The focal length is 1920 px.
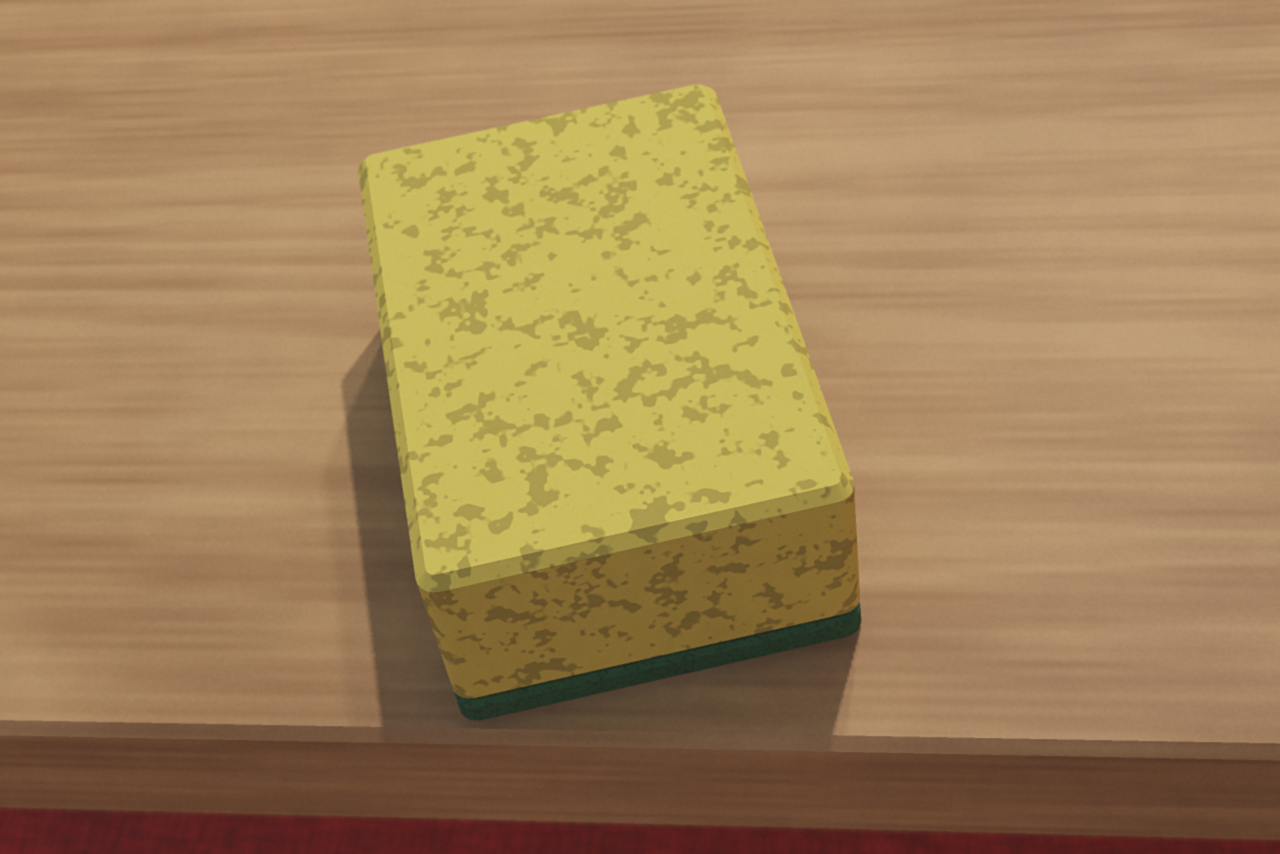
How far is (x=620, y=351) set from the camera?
0.334 metres

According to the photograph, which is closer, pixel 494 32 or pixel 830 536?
pixel 830 536

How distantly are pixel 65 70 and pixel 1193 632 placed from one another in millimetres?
306

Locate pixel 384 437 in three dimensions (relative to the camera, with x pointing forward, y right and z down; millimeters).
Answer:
(382, -51, 2)

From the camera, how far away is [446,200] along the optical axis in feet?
1.201

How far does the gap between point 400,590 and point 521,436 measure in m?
0.050

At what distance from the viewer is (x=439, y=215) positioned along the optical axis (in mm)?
363

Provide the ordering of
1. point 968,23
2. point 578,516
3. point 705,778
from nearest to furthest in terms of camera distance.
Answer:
point 578,516 < point 705,778 < point 968,23

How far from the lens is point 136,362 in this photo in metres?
0.405

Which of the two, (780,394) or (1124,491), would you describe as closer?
(780,394)

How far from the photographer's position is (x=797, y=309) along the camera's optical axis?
39.3 centimetres

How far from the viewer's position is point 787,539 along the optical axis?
31.3 cm

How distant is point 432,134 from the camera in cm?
44.4

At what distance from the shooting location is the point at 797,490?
0.309 metres

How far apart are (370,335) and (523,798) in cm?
10.8

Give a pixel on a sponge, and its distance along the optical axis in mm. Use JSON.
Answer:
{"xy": [602, 406], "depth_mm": 326}

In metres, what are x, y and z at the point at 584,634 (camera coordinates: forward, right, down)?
(0.322, -0.009, 0.035)

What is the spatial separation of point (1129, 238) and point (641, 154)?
10.5 centimetres
